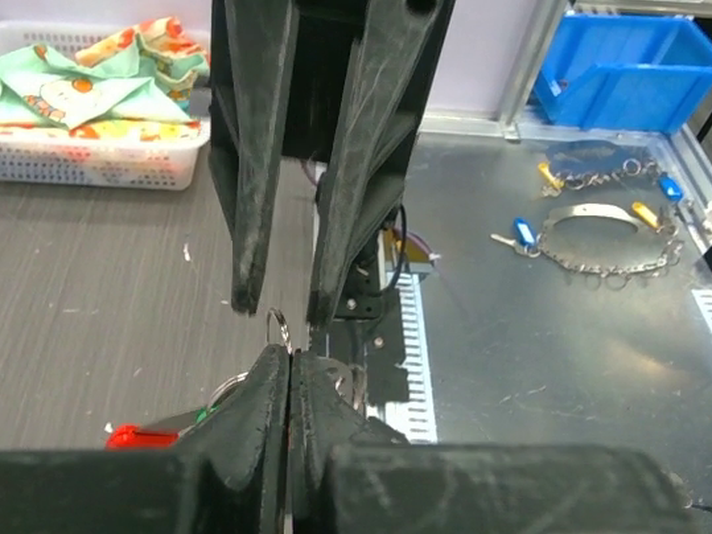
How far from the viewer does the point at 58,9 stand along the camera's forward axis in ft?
2.509

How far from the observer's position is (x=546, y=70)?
0.930 meters

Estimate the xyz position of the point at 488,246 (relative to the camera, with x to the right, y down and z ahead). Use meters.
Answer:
(0.164, -0.025, 0.743)

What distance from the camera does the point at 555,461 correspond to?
3.5cm

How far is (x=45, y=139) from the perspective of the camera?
2.072 feet

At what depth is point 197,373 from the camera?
1.885 ft

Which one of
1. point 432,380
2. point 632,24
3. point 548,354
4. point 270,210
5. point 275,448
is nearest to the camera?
point 275,448

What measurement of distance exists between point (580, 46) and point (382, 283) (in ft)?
1.898

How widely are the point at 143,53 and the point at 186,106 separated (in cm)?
9.1

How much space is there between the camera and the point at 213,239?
0.695 m

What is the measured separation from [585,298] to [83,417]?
0.576 meters

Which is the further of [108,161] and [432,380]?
[108,161]

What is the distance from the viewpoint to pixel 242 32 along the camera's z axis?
0.137 meters

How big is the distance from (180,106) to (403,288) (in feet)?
1.318

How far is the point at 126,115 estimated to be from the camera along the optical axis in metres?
0.742

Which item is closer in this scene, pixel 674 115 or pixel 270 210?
pixel 270 210

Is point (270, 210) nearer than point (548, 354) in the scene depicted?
Yes

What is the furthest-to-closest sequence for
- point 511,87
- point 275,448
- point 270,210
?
point 511,87 > point 270,210 > point 275,448

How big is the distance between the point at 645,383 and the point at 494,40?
0.500 metres

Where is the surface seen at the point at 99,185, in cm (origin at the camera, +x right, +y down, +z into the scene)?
(-33.5, -10.6, 71.6)

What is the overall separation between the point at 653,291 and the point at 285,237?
0.452 m

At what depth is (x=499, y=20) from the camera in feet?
2.676

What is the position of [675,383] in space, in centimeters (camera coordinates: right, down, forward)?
(34.1, 12.7, 64.5)
